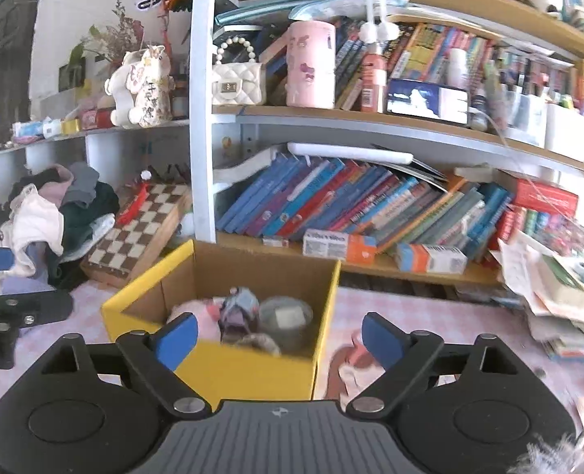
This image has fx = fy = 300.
Which one is closer up, the spot at (95,335) or the spot at (434,295)?
1) the spot at (95,335)
2) the spot at (434,295)
1
Which one is closer up, the spot at (378,253) or the spot at (22,284)?
1) the spot at (378,253)
2) the spot at (22,284)
2
Which one is closer up, the spot at (503,59) or the spot at (466,359)?
1) the spot at (466,359)
2) the spot at (503,59)
1
Distance of the spot at (290,333) from the lens?
1) 38.9 centimeters
2) 84.8 centimeters
3) 184.7 centimeters
1
What is the distance between the spot at (22,284) and the spot at (466,359), measured point to point?
1) 30.5 centimeters
2) 61.3 centimeters
2
How much is the distance from the spot at (434,295) to the spot at (95,335)?
1) 449.1 centimeters
2) 233.3 centimeters
3) 63.0 centimeters
4) 121.2 centimeters
3
